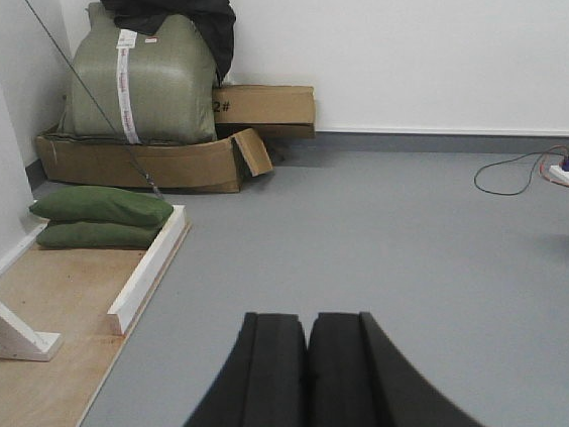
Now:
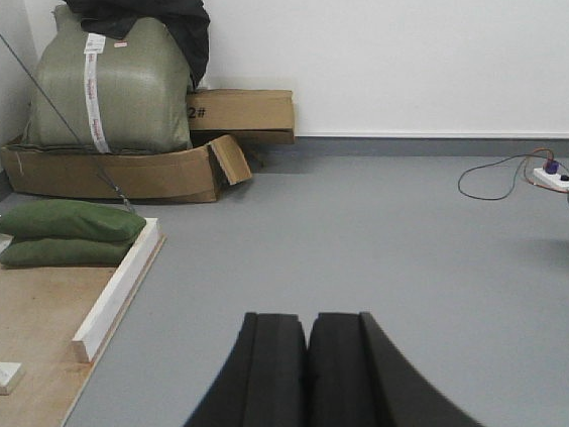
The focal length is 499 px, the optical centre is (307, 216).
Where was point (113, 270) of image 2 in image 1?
[143, 252]
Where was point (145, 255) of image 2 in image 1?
[173, 240]
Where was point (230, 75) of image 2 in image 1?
[254, 71]
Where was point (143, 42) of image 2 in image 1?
[172, 38]
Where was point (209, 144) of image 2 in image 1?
[233, 137]
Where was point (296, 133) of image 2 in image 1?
[316, 128]
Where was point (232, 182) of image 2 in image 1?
[254, 173]
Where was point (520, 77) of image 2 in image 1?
[537, 75]
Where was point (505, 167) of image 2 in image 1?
[522, 163]
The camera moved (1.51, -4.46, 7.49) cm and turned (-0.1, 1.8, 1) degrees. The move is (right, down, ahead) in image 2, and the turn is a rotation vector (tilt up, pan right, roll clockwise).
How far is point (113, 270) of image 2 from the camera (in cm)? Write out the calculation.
Match in image 1: (143, 252)
Lens distortion: small
Corrected for the turn = (143, 252) rotated by (0.1, -1.8, -1) degrees = (126, 255)
Shift in y = 255 - 270 = -15 px
Pixels from centre = 255 - 216 = 39 px
Depth = (focal length · move down - pixels from centre · move ahead) / shift = (499 · (-4.46) - 39 · 7.49) / (-15) = (-2225.54 - 292.11) / (-15) = -2517.65 / (-15) = 167.8 cm
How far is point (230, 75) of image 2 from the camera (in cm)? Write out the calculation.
Match in image 1: (254, 71)
Lens distortion: small
Corrected for the turn = (254, 71) rotated by (0.1, -1.8, -1) degrees = (236, 71)
Shift in x = 236 - 230 = 6 px, too small to triangulate
Estimated depth ≈ 249.1 cm
